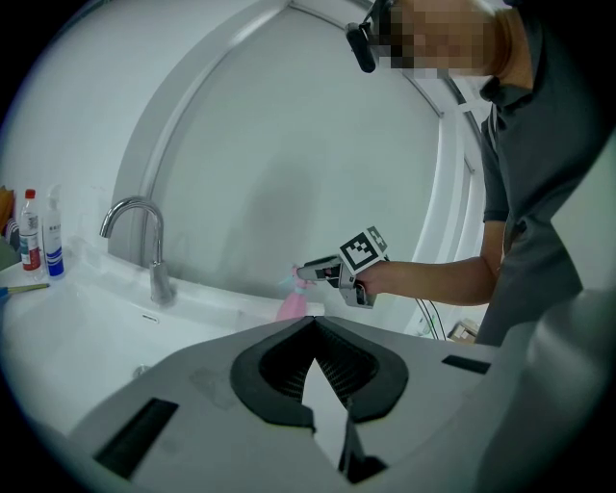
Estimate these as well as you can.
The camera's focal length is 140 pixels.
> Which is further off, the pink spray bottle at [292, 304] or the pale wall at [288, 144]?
pale wall
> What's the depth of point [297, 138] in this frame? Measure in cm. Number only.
52.7
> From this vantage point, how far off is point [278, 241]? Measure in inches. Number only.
23.8
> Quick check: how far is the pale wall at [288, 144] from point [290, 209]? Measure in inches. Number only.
10.7
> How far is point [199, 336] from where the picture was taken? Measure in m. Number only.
0.260
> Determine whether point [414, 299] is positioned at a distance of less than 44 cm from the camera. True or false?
false
